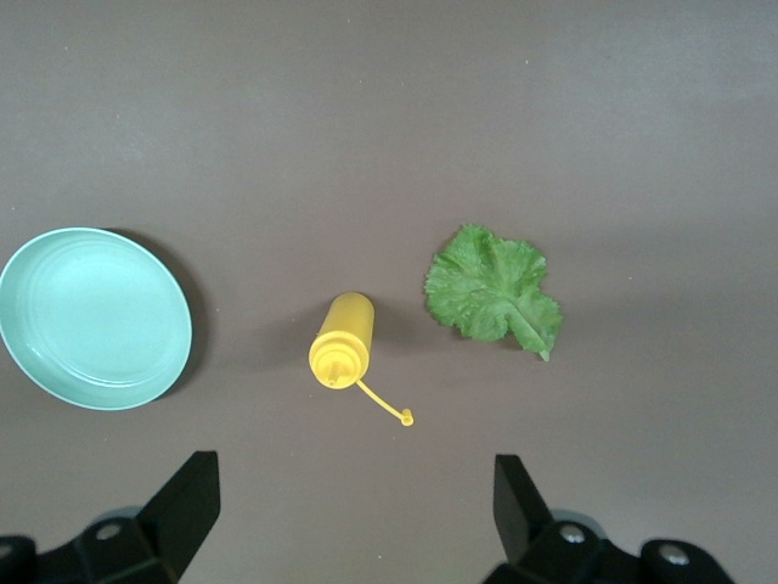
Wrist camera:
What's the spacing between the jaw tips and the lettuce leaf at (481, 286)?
14in

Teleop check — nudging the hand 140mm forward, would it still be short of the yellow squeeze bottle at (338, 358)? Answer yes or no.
yes

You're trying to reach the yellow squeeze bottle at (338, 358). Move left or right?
left

